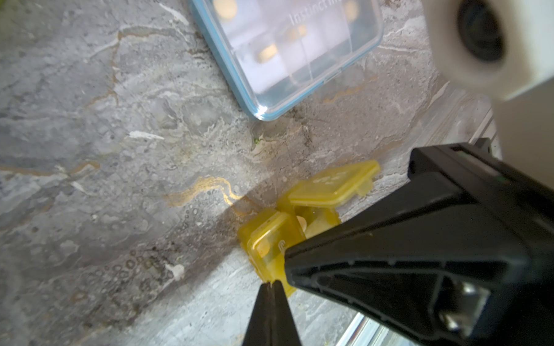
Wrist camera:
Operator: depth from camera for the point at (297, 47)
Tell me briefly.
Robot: Measured from the camera, the point at (297, 47) is 10.5 centimetres away.
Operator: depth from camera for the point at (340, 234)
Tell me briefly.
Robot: Measured from the camera, the point at (340, 234) is 9.6 centimetres away.
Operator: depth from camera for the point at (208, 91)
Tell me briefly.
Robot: Measured from the camera, the point at (208, 91) is 10.5 centimetres away.
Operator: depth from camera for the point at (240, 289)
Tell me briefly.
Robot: Measured from the camera, the point at (240, 289) is 12.4 centimetres away.
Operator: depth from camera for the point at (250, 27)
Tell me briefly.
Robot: Measured from the camera, the point at (250, 27) is 9.2 centimetres away.
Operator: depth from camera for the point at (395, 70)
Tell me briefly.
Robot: Measured from the camera, the point at (395, 70) is 18.3 centimetres away.
